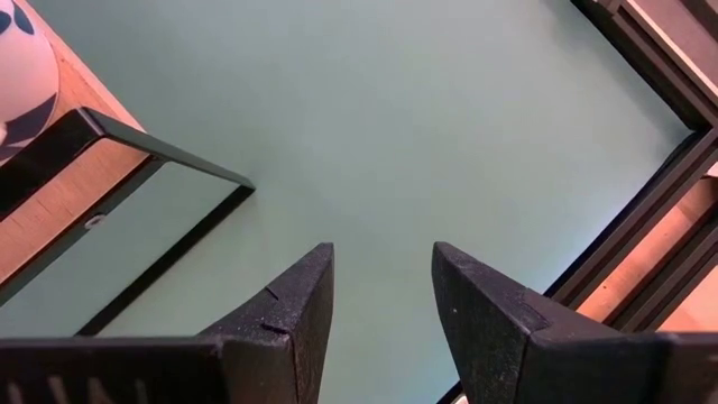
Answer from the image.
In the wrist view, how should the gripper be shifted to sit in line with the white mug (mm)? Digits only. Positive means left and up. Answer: (116, 57)
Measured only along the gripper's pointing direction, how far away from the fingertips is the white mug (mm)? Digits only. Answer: 28
